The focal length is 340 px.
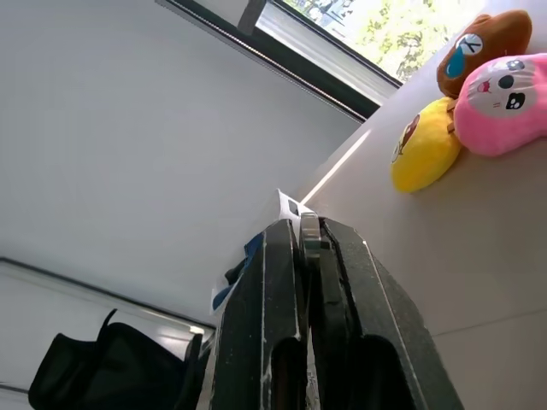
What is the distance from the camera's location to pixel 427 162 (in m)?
0.353

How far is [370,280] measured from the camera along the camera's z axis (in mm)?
66

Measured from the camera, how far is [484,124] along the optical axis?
0.954 ft

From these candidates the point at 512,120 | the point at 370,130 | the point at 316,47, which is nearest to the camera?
the point at 512,120

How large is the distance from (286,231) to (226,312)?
0.088ft

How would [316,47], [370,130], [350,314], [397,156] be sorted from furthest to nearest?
1. [316,47]
2. [370,130]
3. [397,156]
4. [350,314]

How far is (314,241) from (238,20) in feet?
2.648

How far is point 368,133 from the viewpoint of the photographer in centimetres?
60.6

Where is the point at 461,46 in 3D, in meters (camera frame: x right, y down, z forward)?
(0.207, -0.170, 0.359)

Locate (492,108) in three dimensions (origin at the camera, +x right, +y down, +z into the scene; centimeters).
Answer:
(19.0, -8.2, 28.3)

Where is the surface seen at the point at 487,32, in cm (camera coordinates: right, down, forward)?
(22.2, -17.4, 33.9)

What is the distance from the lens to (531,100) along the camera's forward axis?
10.54 inches

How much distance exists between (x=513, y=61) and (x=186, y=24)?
2.439ft

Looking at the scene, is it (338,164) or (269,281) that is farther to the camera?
(338,164)

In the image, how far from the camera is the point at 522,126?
0.272 m

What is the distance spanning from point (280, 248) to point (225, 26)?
826 mm

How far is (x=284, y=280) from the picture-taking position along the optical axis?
0.215 ft

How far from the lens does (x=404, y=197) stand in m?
0.395

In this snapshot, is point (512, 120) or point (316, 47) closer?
point (512, 120)

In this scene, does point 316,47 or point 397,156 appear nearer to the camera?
point 397,156

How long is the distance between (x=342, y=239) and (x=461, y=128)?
293mm

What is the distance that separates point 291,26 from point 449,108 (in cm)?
64.9

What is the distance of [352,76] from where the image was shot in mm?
897
